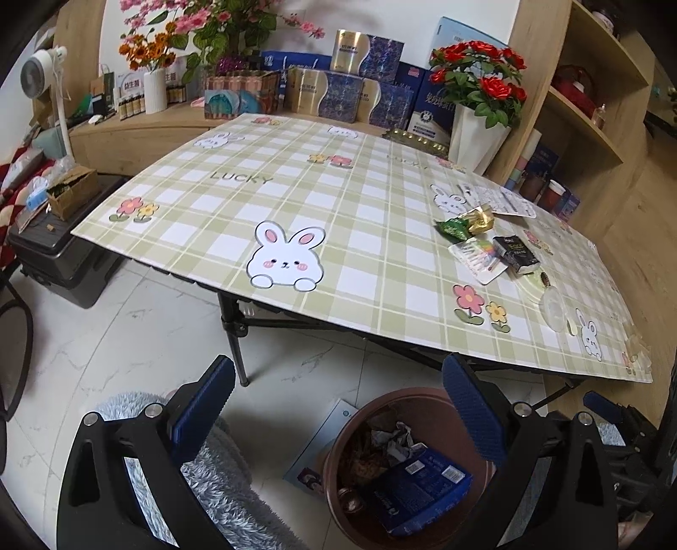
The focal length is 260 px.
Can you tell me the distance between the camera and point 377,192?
0.36m

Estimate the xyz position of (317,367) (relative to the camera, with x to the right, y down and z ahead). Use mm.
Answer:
(-53, 231, 677)

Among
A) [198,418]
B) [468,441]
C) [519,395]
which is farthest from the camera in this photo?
[519,395]

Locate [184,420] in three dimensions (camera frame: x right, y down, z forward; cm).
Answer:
(-4.7, 4.3, 6.2)

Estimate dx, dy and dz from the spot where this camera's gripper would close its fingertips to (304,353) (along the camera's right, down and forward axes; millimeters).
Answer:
(-89, 163, 568)

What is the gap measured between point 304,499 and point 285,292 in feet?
1.75

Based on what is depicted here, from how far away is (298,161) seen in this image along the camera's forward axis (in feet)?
1.28

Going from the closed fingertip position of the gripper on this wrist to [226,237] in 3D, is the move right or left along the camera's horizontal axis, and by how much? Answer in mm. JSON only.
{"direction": "left", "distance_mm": 112}

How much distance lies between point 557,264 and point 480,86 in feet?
1.45

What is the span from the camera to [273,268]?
23.1cm

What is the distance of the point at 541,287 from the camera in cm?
27.6

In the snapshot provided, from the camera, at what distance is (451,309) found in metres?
0.24

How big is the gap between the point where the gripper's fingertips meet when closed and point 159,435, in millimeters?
94

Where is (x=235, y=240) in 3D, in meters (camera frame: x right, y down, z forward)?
(-0.102, -0.041, 0.245)

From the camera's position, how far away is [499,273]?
296 millimetres

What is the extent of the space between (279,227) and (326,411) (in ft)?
1.66

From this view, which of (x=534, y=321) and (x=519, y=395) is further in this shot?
(x=519, y=395)

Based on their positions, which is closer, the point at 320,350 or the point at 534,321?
the point at 534,321

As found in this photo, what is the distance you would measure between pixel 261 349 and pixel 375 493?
0.48 m

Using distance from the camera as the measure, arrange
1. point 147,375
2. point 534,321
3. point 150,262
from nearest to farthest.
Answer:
point 150,262 → point 534,321 → point 147,375

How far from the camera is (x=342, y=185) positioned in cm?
35.7

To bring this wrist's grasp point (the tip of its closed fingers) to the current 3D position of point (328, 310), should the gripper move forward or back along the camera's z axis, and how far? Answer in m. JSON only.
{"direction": "forward", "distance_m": 0.084}

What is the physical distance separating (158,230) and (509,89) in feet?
2.44

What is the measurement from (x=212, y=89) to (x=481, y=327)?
848 millimetres

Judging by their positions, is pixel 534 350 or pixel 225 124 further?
pixel 225 124

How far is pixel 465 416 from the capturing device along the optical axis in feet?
0.27

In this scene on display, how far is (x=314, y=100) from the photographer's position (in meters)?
0.69
